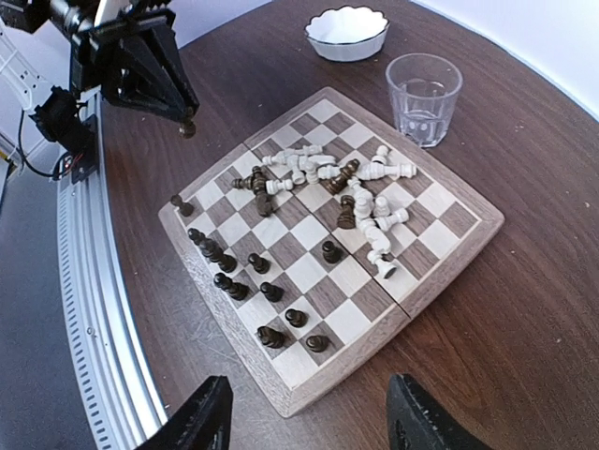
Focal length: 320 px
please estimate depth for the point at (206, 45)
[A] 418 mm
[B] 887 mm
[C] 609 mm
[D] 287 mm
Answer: C
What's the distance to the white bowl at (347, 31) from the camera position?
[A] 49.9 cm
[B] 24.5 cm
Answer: A
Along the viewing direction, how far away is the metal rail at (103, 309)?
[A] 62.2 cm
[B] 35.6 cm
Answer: B
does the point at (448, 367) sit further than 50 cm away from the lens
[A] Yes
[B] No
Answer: B
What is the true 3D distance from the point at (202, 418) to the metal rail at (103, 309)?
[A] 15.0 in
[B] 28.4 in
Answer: A
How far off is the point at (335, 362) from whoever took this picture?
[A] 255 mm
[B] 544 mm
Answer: A
